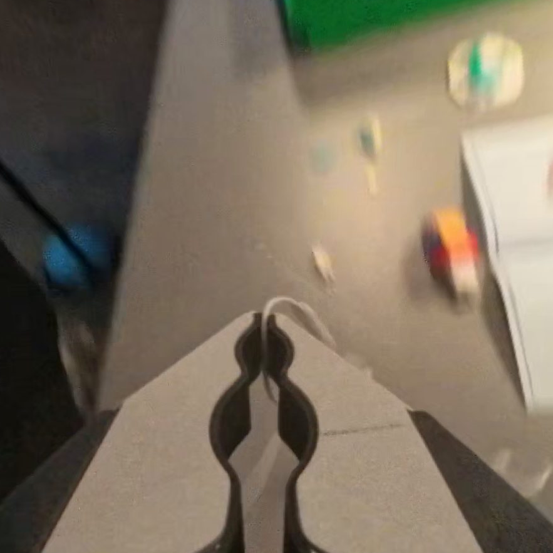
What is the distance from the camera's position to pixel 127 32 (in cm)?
214.9

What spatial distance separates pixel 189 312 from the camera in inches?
16.60

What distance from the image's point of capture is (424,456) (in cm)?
8.2

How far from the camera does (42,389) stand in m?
0.392

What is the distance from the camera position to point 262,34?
621 millimetres

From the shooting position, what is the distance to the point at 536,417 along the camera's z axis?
0.322 meters

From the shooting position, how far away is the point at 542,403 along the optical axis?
1.065 feet

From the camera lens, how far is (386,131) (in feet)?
1.630

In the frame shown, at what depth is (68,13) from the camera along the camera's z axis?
2327 mm
